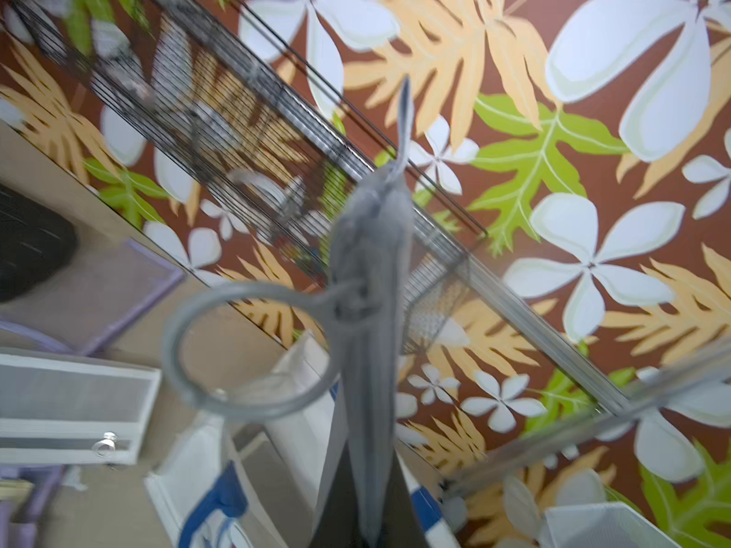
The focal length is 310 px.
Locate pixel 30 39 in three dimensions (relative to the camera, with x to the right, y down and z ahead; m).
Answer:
(-0.550, -0.358, 0.501)

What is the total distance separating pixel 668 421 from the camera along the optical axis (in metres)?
0.462

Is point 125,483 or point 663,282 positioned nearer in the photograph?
point 125,483

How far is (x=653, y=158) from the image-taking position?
368 millimetres

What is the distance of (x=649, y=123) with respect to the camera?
355 mm

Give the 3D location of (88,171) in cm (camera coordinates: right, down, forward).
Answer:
(-53.4, -18.5, 59.0)

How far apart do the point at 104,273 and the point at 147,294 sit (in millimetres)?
69

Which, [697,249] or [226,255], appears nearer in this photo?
[697,249]

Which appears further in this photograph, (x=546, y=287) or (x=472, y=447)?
(x=472, y=447)

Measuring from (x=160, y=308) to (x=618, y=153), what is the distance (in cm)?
70.9

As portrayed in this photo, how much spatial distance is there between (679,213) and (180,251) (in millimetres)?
803

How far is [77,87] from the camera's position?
519mm

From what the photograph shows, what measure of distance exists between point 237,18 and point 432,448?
2.642 feet

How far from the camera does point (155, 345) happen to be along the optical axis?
0.491 m

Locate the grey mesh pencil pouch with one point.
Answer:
[29, 395]

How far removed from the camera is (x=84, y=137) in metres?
0.559

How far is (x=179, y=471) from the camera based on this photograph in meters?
0.333

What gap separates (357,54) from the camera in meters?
0.395
